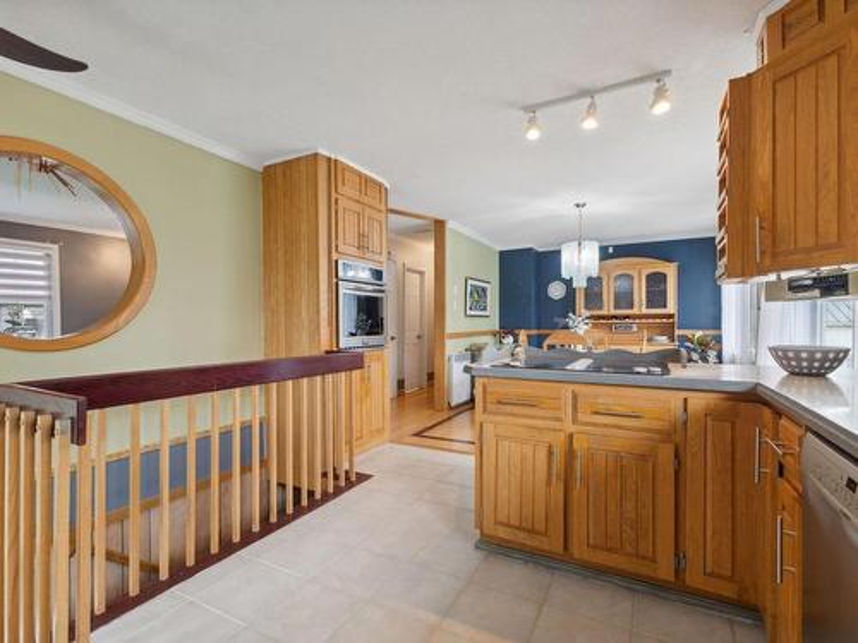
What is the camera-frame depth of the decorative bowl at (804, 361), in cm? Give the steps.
Edge pixels: (768, 352), (848, 356)
Real span across the line of sight ≈ 31.3 cm
Apparent span = √((848 - 768)² + (356 - 352)²) = 80 px
Focal length ≈ 400 px
Depth = focal length × real span / apparent span = 400 × 31.3 / 80 = 156.5 cm
